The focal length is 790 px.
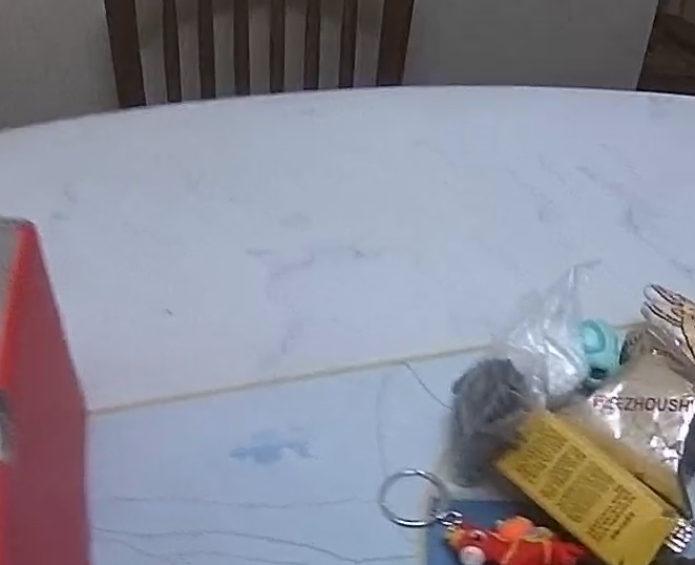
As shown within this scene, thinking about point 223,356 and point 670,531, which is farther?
point 223,356

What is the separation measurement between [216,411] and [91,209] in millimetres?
197

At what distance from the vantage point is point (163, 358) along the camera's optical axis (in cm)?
38.6

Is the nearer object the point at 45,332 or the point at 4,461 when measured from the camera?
the point at 4,461

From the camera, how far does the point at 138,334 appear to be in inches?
15.74

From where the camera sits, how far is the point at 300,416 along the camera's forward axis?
1.178 ft

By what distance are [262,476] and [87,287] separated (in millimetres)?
168

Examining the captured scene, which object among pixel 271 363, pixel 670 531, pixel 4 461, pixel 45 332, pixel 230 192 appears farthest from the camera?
pixel 230 192

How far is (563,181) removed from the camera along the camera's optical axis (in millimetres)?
532

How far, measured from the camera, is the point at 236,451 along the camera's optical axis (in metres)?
0.342

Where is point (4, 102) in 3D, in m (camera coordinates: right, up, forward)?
(-0.560, 0.305, 1.170)

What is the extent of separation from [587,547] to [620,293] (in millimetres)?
191

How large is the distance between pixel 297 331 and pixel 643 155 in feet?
1.067

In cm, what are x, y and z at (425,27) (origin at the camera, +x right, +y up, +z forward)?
(12.2, 43.9, 129.4)

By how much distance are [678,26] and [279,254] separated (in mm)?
2970

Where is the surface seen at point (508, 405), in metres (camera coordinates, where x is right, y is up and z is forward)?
(0.064, -0.049, 0.306)

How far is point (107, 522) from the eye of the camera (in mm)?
310

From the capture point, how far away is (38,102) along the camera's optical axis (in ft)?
3.903

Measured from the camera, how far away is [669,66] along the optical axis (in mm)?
2606

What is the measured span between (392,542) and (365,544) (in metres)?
0.011

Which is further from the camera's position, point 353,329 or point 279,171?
point 279,171

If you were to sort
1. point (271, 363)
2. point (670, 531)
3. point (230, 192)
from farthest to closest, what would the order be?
1. point (230, 192)
2. point (271, 363)
3. point (670, 531)

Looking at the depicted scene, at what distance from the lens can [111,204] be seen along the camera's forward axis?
0.493 m
